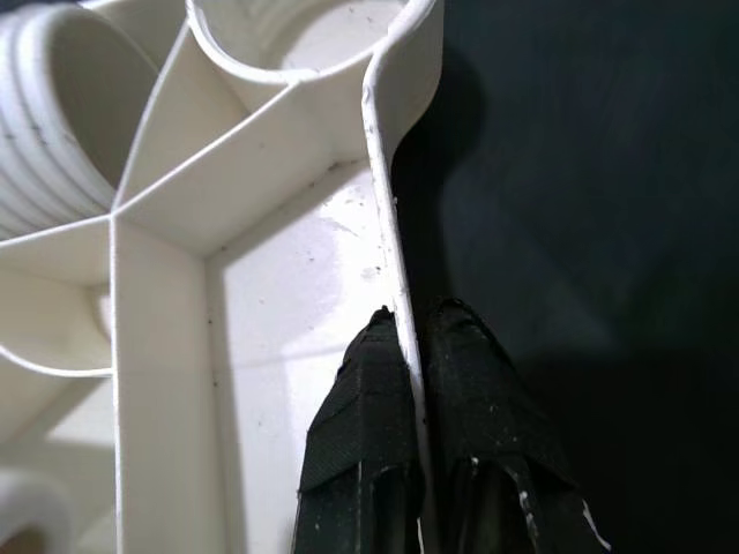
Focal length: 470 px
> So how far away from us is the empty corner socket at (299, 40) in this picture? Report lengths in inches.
6.3 inches.
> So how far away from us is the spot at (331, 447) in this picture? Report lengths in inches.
2.5 inches.
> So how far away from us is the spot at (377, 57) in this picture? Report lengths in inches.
3.8 inches.
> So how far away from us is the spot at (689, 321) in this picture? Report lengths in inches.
4.1 inches.
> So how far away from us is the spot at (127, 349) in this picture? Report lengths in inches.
5.5 inches.
